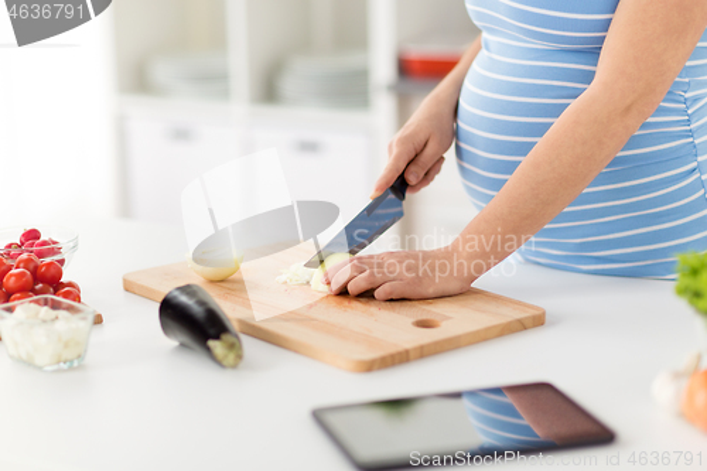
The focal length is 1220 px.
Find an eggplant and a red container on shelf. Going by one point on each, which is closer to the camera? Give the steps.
Eggplant: at (200, 324), depth ≈ 119.3 cm
Red container on shelf: at (429, 60), depth ≈ 261.6 cm
Comparison: 119.3 < 261.6
Answer: eggplant
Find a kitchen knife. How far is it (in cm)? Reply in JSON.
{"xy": [365, 224], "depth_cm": 145.8}
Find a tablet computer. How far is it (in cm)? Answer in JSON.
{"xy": [460, 426], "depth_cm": 105.0}
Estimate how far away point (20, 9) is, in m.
2.86
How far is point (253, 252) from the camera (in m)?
1.51
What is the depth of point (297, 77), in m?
2.82
